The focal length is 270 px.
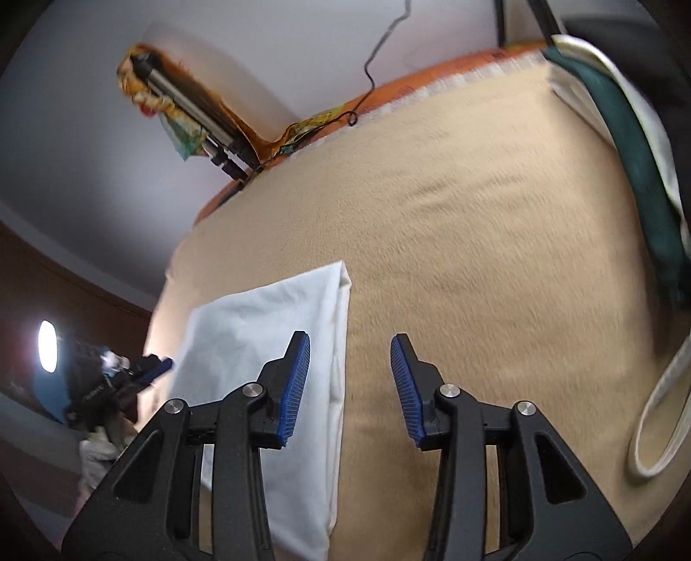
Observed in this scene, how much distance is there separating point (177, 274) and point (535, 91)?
575 mm

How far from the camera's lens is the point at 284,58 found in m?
0.29

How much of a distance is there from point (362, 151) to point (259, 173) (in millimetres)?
219

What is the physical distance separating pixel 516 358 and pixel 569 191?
4.00 inches

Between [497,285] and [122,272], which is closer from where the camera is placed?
[497,285]

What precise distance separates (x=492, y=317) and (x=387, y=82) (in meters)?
0.36

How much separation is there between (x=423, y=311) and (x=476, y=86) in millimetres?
228

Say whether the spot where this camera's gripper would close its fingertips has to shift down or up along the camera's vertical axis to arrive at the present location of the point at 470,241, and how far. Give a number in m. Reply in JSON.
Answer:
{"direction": "up", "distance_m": 0.055}

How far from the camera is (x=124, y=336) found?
105.9 centimetres

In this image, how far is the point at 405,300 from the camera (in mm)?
141

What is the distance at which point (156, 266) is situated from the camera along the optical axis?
0.94 metres

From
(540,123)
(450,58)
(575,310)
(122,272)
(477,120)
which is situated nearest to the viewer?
(575,310)

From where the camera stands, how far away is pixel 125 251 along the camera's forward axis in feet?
2.79

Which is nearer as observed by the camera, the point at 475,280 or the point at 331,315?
the point at 475,280

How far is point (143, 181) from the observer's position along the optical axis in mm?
516

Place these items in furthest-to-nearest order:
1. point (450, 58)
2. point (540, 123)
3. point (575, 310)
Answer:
1. point (450, 58)
2. point (540, 123)
3. point (575, 310)

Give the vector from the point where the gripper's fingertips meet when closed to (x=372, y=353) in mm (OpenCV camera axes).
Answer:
(11, 4, 9)

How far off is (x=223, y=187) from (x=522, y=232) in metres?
0.60

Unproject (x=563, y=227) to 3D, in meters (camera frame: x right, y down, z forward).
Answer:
(0.113, -0.026, 0.108)

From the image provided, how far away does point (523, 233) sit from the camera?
12.1 centimetres

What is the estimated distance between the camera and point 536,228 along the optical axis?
118 mm

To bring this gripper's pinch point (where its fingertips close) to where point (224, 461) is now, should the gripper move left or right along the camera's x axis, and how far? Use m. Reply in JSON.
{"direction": "left", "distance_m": 0.030}

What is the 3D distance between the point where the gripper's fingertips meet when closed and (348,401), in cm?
3.0

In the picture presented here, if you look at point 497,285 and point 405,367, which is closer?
point 405,367

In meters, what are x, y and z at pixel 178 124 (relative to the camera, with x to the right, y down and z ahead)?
(-0.262, -0.233, 0.305)

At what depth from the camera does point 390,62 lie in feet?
0.93

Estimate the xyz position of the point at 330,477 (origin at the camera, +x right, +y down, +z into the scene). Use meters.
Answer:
(-0.010, 0.104, 0.112)
